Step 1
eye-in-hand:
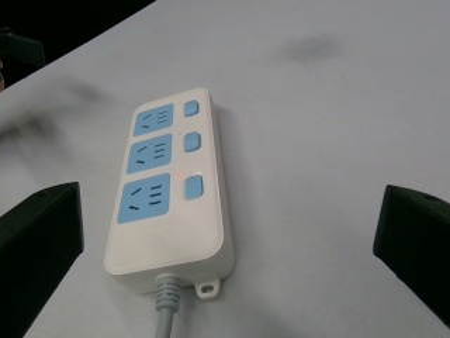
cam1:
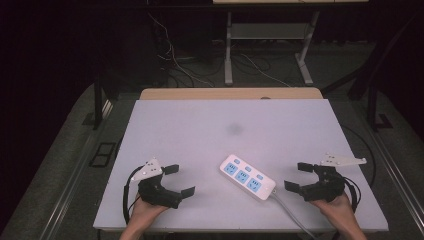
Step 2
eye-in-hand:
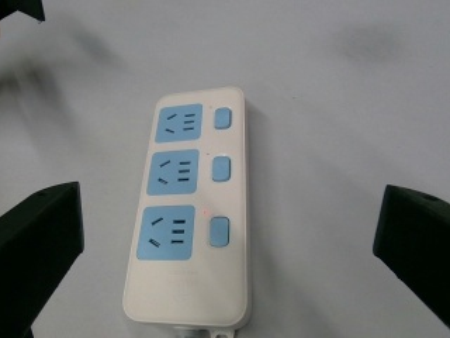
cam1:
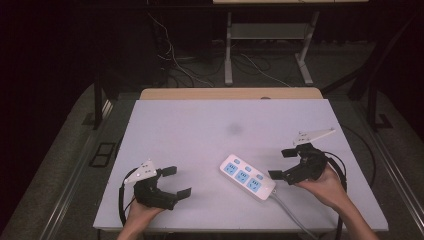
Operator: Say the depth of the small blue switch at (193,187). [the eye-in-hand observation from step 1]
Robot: The picture puts the small blue switch at (193,187) at a depth of 0.187 m.
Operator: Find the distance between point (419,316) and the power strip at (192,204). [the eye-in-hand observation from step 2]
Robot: Between point (419,316) and the power strip at (192,204), the distance is 0.136 m.
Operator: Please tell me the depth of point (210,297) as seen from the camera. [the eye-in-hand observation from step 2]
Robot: Point (210,297) sits 0.161 m from the camera.
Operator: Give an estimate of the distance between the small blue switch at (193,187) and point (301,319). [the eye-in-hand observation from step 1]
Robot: The distance of the small blue switch at (193,187) from point (301,319) is about 0.091 m.
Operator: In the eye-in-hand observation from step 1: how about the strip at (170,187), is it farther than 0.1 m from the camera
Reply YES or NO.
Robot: YES.
